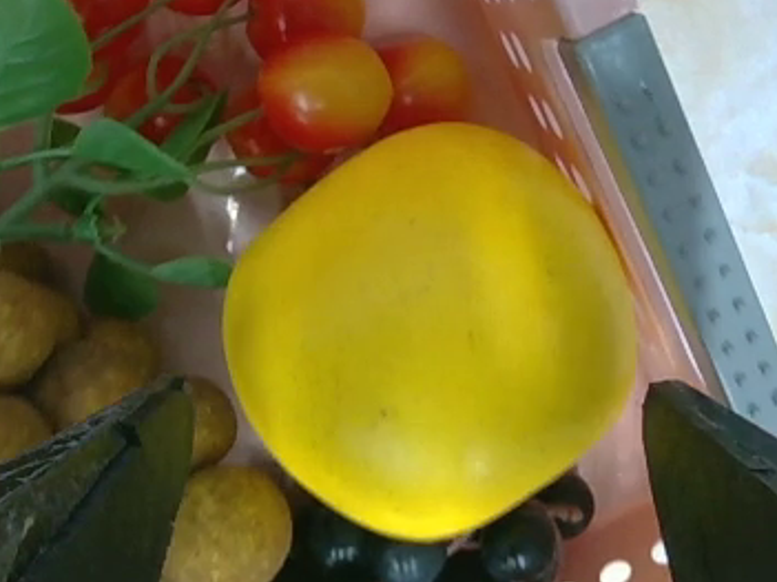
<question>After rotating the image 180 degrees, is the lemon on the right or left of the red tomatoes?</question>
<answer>left</answer>
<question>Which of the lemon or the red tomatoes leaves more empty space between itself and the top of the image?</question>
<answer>the lemon</answer>
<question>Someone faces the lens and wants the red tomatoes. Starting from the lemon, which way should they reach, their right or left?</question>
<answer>right</answer>
